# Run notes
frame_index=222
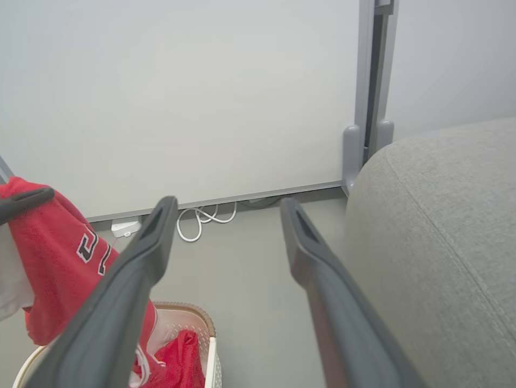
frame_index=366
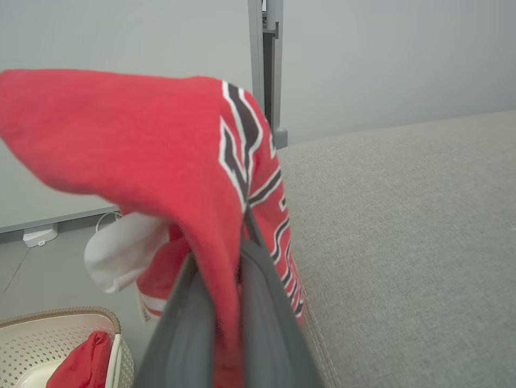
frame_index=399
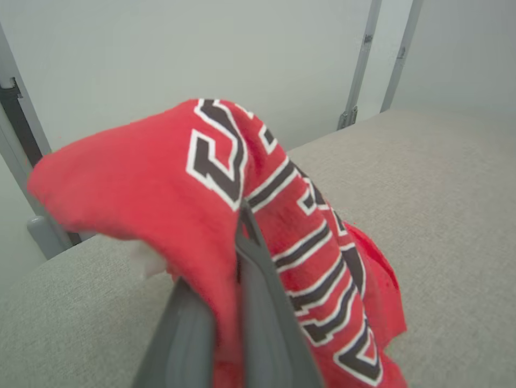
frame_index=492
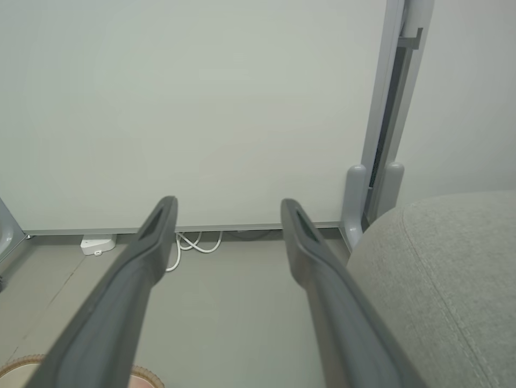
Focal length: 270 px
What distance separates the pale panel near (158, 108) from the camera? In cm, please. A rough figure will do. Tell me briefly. 52 centimeters.
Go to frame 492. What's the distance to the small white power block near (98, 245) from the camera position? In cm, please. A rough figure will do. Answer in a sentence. It's 73 centimeters away.
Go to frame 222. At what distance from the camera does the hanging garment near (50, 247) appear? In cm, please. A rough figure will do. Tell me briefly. Looks like 19 centimeters.
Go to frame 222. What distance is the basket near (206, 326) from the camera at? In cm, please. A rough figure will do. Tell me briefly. 40 centimeters.
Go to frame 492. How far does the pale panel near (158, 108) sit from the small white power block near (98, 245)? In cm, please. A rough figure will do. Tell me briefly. 47 centimeters
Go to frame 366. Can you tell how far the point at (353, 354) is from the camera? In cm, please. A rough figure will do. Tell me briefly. 21 centimeters from the camera.
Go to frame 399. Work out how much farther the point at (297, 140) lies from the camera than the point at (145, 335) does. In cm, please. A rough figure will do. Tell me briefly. 76 centimeters more distance.
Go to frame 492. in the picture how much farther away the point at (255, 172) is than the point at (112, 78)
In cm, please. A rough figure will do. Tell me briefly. Close to 13 centimeters.
